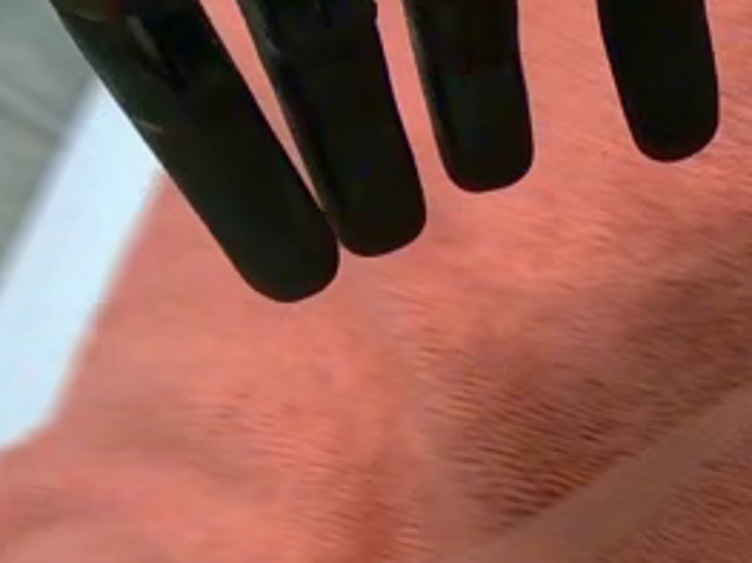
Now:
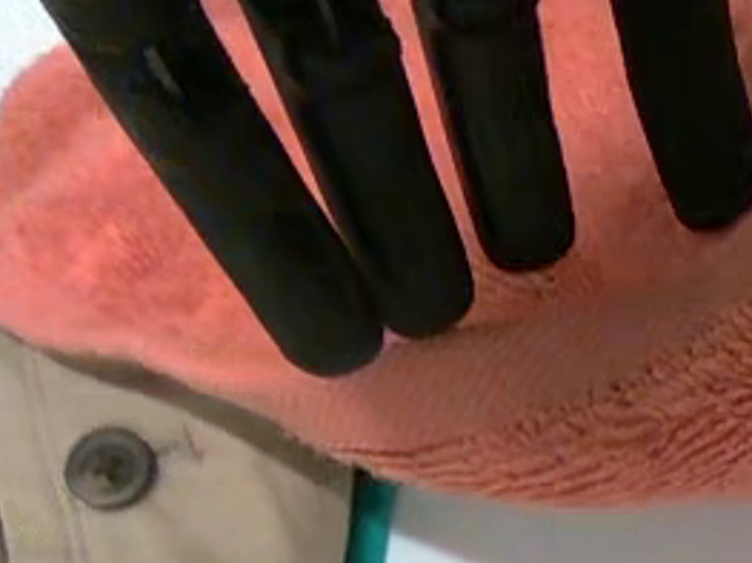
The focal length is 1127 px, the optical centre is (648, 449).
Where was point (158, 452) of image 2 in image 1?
out of view
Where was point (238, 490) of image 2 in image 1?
out of view
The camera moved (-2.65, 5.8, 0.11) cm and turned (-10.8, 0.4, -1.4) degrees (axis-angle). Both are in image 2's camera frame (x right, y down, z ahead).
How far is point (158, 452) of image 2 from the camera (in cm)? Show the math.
Same point in image 1: out of view, so can't triangulate
Depth ≈ 20.5 cm
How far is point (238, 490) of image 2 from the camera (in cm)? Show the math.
Same point in image 1: out of view, so can't triangulate
Depth ≈ 20.4 cm
